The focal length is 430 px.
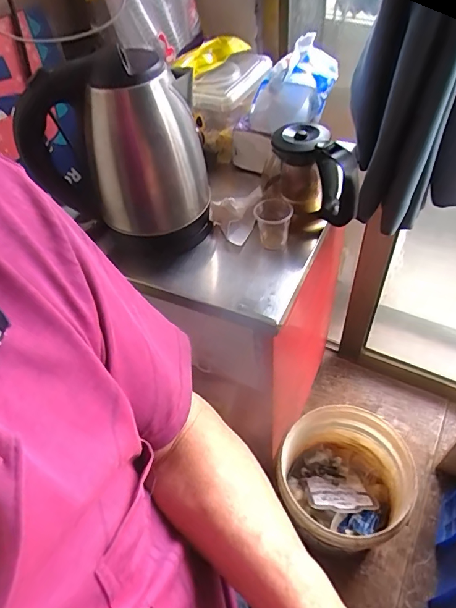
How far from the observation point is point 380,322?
1.30 meters

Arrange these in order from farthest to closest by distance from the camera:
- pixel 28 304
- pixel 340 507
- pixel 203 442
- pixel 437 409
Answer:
pixel 437 409 > pixel 340 507 > pixel 203 442 > pixel 28 304

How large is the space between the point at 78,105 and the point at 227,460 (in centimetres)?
43.3

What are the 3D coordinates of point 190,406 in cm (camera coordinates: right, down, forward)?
(-3.2, 8.7, 36.1)

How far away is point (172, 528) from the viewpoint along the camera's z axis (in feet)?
1.12

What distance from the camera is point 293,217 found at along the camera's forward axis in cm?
61.8

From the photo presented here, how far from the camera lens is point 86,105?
498 mm

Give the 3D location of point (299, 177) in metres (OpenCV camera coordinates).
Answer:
(0.101, -0.177, 0.601)

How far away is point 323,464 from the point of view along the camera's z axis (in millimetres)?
1034

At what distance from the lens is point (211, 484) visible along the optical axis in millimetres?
329

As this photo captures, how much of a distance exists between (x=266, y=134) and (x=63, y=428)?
1.917 feet

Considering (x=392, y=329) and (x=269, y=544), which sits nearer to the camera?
(x=269, y=544)

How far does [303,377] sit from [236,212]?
934mm

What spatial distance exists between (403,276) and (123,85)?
1029mm

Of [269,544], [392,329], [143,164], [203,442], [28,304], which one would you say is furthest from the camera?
[392,329]

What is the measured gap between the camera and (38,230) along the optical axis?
23.4 centimetres

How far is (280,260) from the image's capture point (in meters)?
0.60

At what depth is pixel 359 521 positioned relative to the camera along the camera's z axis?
0.91m

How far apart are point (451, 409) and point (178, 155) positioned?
1.02 meters

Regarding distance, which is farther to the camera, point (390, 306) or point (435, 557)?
point (390, 306)

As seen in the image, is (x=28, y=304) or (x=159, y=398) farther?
(x=159, y=398)

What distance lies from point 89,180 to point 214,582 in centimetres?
46.8

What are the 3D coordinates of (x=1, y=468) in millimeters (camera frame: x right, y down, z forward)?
(-85, 61, 160)
